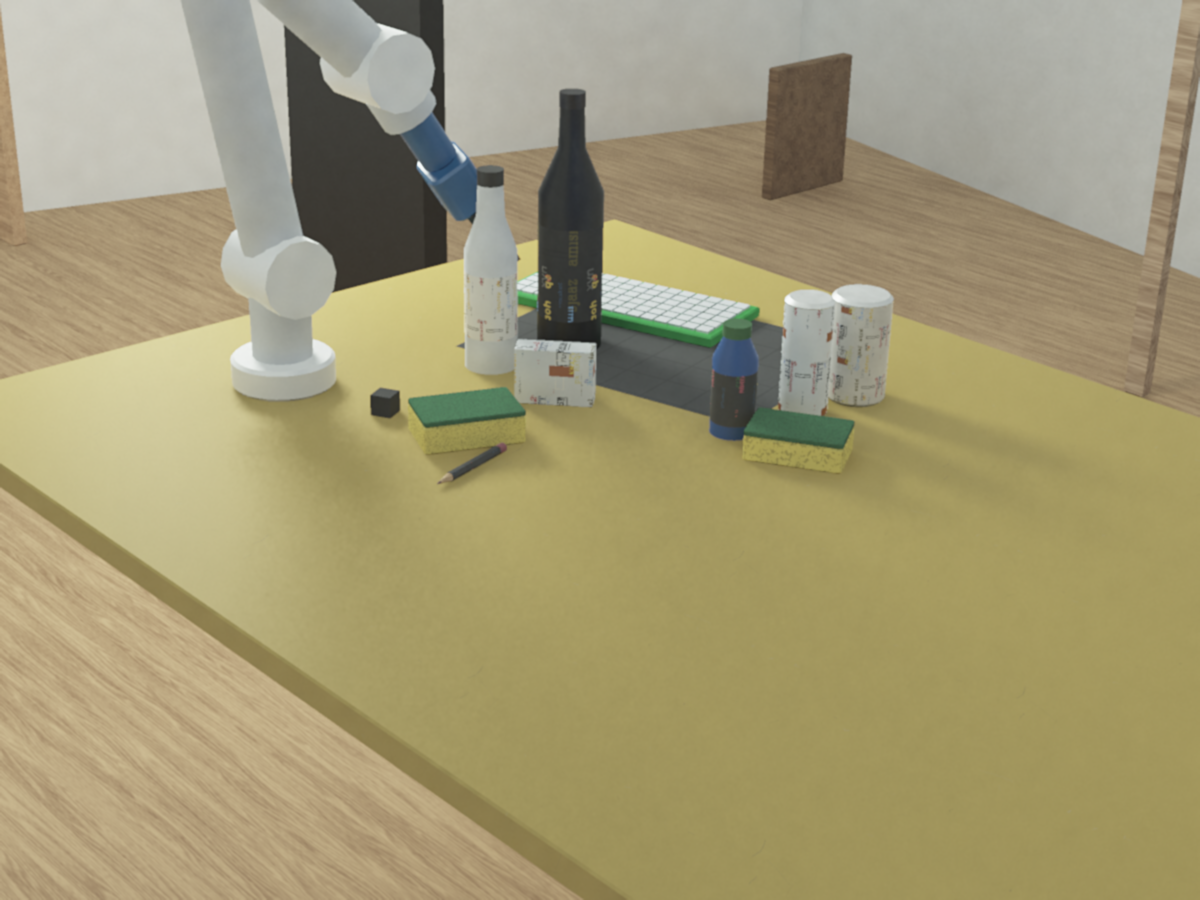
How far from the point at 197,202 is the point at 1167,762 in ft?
14.041

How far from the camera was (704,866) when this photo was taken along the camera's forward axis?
127.0 cm

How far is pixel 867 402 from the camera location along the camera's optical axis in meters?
2.013

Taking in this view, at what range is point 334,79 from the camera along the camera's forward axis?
79.47 inches

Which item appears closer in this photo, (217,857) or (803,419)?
(803,419)

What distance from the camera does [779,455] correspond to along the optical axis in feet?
6.129

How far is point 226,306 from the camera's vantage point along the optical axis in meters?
4.481

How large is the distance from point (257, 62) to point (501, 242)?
334 mm

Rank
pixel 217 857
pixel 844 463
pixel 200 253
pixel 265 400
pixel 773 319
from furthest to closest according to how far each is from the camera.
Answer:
1. pixel 200 253
2. pixel 217 857
3. pixel 773 319
4. pixel 265 400
5. pixel 844 463

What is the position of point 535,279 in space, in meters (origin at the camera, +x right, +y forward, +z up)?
(-0.082, 2.331, 0.216)

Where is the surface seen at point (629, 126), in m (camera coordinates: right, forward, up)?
(0.096, 6.004, 1.058)

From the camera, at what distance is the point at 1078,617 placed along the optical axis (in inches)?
62.98

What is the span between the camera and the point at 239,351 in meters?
2.037

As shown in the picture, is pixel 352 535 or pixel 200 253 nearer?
pixel 352 535

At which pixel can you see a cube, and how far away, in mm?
(385,402), 1957 mm

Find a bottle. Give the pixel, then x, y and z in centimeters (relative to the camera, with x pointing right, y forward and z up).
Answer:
(490,280), at (-12.1, 203.5, 18.8)

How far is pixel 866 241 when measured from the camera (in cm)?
505.5

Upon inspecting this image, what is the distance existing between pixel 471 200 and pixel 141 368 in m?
0.419

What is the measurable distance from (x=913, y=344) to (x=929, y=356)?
0.133 ft
